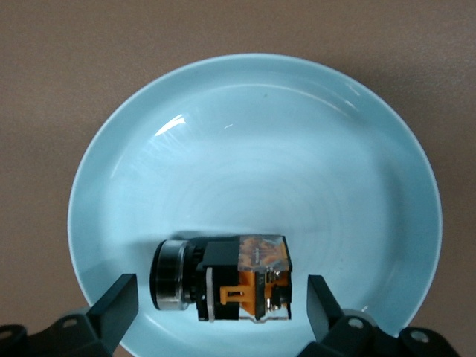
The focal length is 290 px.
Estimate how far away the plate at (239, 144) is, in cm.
13.9
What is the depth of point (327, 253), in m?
0.159
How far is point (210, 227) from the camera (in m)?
0.158
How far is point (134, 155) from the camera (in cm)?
14.6
